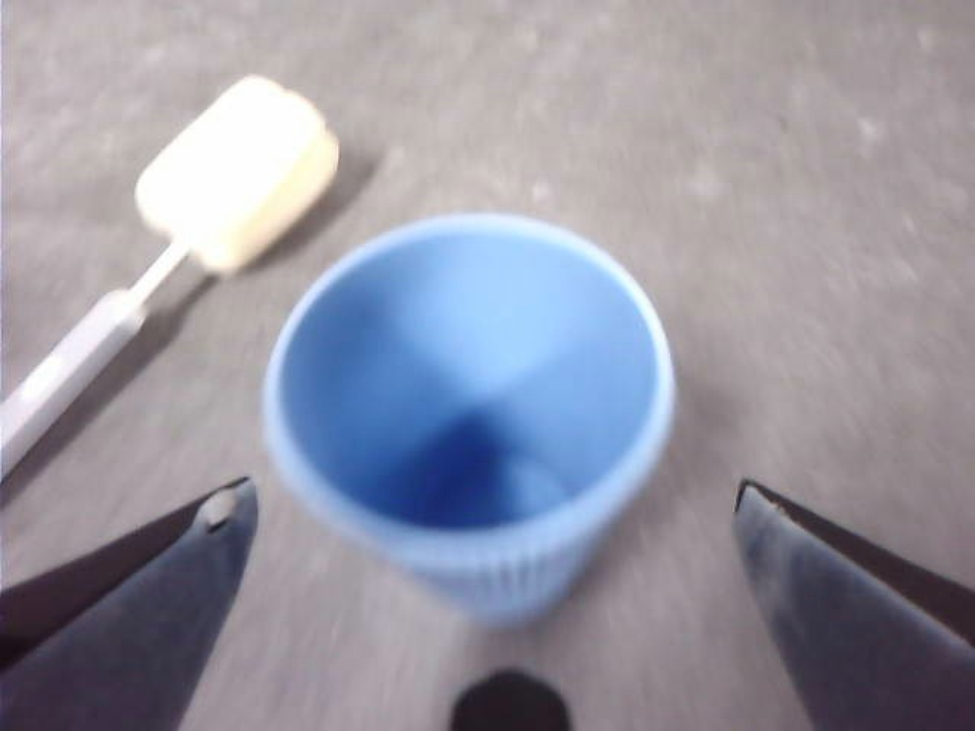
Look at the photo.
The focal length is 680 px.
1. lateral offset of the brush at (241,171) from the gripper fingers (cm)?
Left 9.9cm.
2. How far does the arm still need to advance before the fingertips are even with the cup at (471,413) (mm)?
66mm.
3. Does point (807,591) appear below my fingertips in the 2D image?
Yes.
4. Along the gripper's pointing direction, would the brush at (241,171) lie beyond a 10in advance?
No.
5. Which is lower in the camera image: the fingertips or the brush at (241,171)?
The fingertips.
